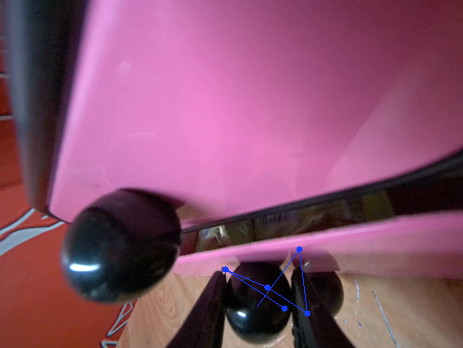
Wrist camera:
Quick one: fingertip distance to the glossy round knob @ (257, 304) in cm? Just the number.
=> 2.0
